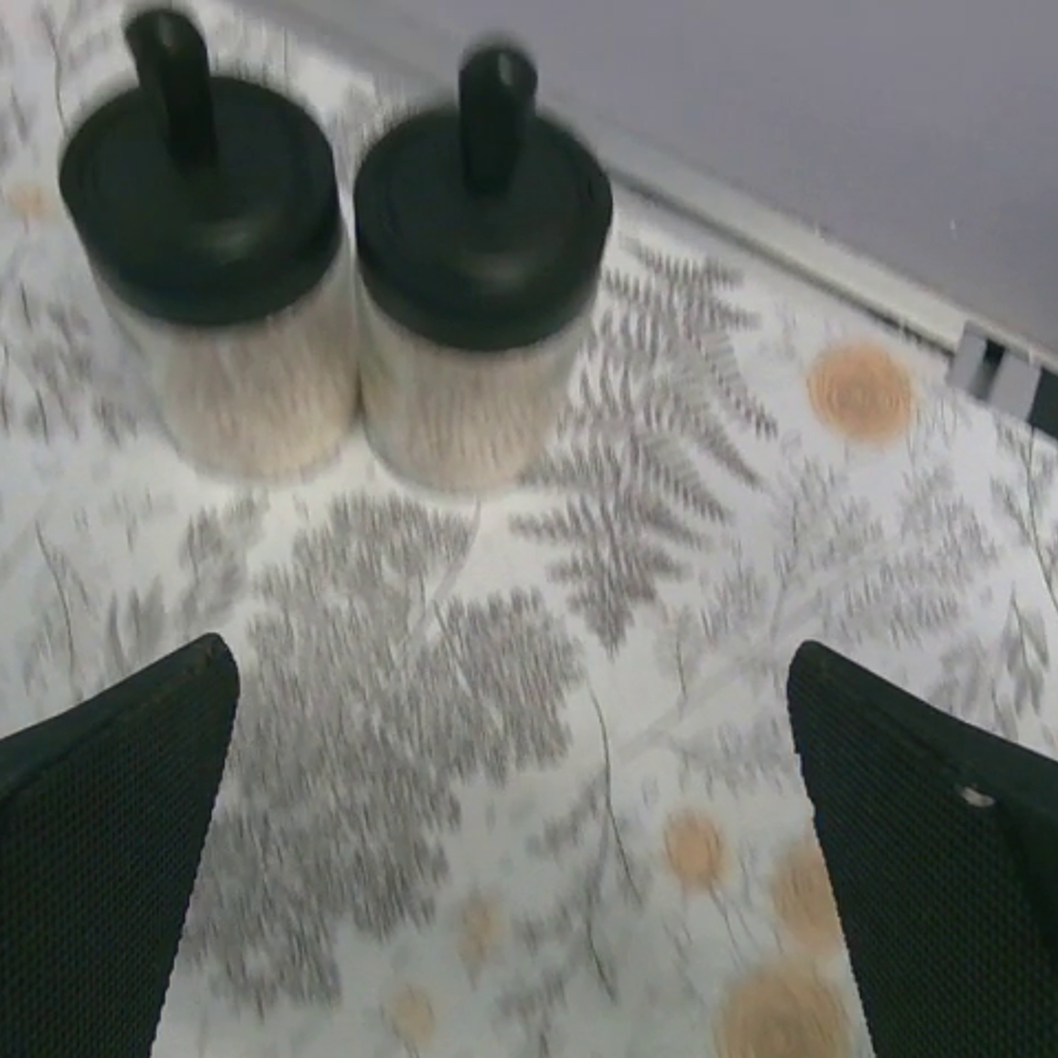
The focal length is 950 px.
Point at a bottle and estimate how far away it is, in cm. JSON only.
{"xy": [197, 170], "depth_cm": 20.9}
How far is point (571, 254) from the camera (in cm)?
22.1
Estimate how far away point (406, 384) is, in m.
0.258
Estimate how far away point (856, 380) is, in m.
0.351
